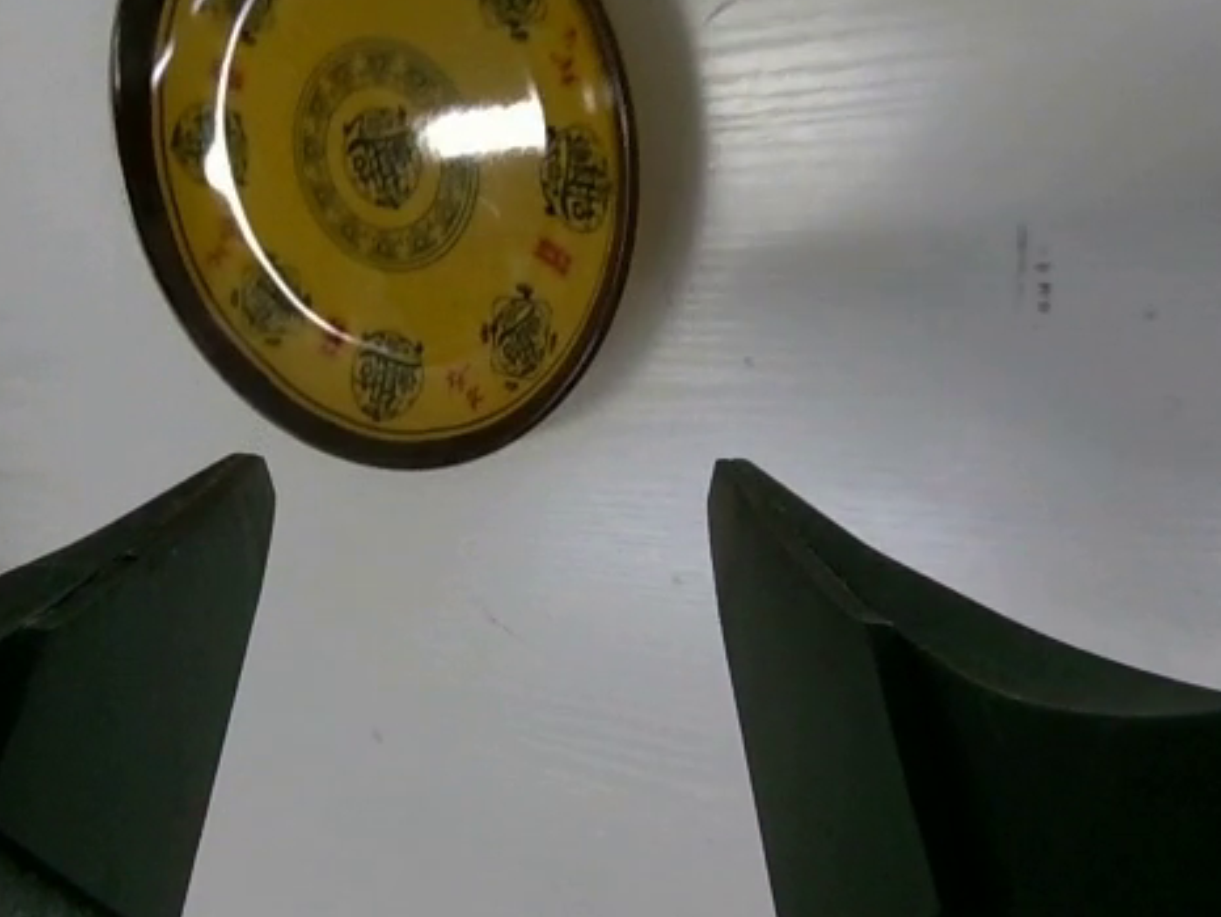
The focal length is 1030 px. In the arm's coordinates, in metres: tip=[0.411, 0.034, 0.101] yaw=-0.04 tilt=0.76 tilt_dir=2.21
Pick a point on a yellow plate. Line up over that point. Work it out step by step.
Yellow plate: pixel (373, 106)
Going straight down, the gripper lands at: (707, 337)
Gap right in the picture ≈ -0.082 m
Gap up in the picture ≈ 0.045 m
Picture right, in the arm's axes = (cos(yaw), sin(yaw)) = (cos(-0.04), sin(-0.04)) = (0.999, -0.040)
Picture up, in the arm's axes = (-sin(yaw), cos(yaw)) = (0.040, 0.999)
Move = gap right · picture right + gap up · picture up = -0.082 · (0.999, -0.040) + 0.045 · (0.040, 0.999) = (-0.080, 0.048) m
Goal = tip + move = (0.411, 0.034) + (-0.080, 0.048) = (0.331, 0.082) m
Distance to move = √((-0.080)² + 0.048²) = 0.093 m
Lined up already (within 0.02 m)? 0.093 ≥ 0.02, so no
